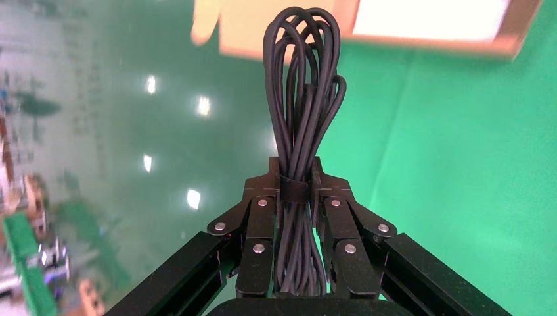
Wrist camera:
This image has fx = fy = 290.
less depth (the spot at column 404, row 110 vs the spot at column 348, row 172) ... the spot at column 404, row 110
the spot at column 515, row 65 depth estimate ... 26.1 centimeters
the spot at column 512, row 19 camera range ... 25.5 centimeters
the spot at column 198, row 299 observed depth ... 9.3 centimeters
depth of the spot at column 308, row 195 ... 15.0 centimeters
distance camera to the spot at column 405, row 151 ... 33.6 centimeters
measured distance the spot at column 348, row 172 to the spot at column 405, row 151 ... 8.0 centimeters
